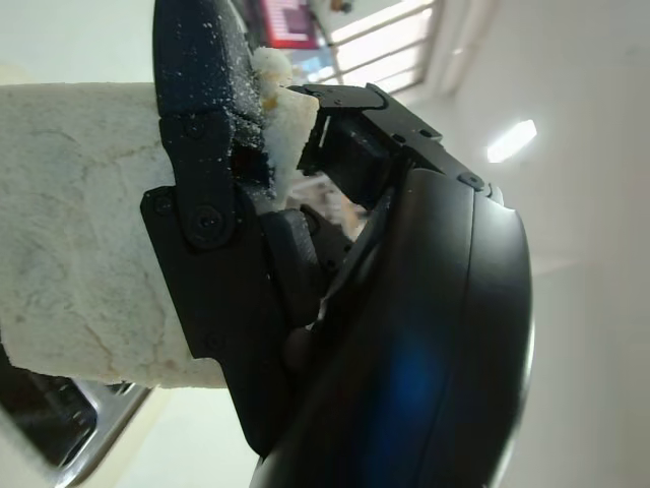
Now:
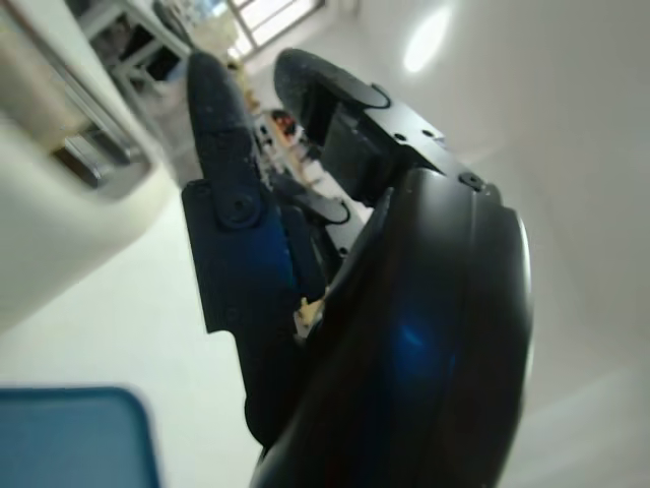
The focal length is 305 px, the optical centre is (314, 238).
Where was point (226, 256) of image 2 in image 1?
moved
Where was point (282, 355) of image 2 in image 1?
on the gripper
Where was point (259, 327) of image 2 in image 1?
on the gripper
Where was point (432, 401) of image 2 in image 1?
on the gripper
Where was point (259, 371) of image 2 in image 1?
on the gripper
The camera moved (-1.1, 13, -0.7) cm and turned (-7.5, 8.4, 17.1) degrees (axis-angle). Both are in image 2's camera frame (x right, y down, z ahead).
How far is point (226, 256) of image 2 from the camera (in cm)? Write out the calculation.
Match in image 1: it moved, so can't triangulate
Depth by eye ≈ 7.3 cm
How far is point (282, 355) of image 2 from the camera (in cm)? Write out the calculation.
Match in image 1: it moves with the camera, so can't triangulate
Depth by eye ≈ 7.0 cm
